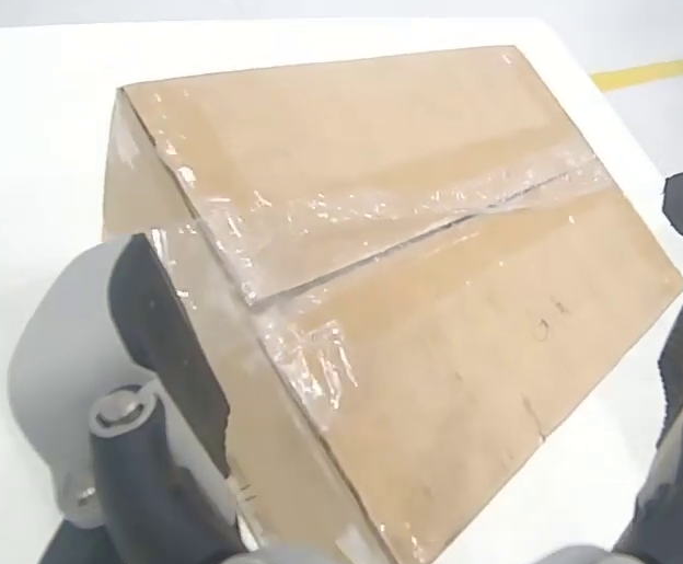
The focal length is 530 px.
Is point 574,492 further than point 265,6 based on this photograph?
No

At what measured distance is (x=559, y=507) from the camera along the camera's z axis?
1.380 feet

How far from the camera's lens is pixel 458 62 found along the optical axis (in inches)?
13.89

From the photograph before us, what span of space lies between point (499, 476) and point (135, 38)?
44.6cm

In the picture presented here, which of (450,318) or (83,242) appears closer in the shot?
(450,318)

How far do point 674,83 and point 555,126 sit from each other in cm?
297.4

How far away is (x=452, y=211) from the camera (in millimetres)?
286

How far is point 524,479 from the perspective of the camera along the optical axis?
0.422 metres

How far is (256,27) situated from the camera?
1.714 feet

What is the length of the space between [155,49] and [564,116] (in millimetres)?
346

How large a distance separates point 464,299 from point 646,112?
2.587m

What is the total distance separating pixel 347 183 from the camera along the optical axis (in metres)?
0.266

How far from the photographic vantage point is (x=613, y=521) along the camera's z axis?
0.431 m

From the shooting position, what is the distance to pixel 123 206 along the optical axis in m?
0.288

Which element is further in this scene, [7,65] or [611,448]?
[611,448]

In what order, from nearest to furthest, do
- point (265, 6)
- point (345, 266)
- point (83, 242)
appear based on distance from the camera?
point (345, 266), point (83, 242), point (265, 6)

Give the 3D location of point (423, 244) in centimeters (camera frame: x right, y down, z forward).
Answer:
(4.2, -1.9, 26.7)

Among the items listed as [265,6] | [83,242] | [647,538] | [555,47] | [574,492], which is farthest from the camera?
[265,6]

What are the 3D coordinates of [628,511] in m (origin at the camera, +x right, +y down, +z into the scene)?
(0.257, 0.211, 0.440)

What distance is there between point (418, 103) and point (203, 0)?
4.258 feet

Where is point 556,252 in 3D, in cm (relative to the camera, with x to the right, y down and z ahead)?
(13.2, -1.8, 30.7)

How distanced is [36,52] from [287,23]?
22.9 centimetres

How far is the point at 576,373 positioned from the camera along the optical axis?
27.1cm
